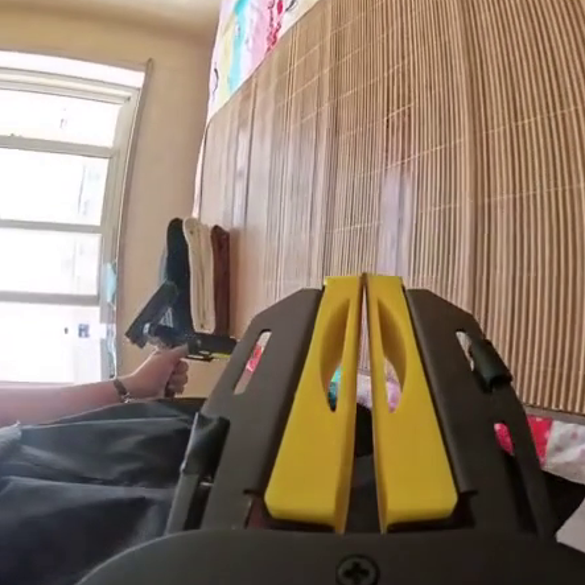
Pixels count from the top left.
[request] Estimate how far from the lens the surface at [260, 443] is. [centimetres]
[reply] About 7.2 cm.
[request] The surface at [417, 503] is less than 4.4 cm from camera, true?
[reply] no
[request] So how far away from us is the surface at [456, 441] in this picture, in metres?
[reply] Roughly 0.065 m.
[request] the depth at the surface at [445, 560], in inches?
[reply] About 1.7 in.
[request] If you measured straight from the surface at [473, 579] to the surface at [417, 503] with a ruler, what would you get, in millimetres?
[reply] approx 19 mm
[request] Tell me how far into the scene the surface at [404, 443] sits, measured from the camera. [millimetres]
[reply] It's about 68 mm away.
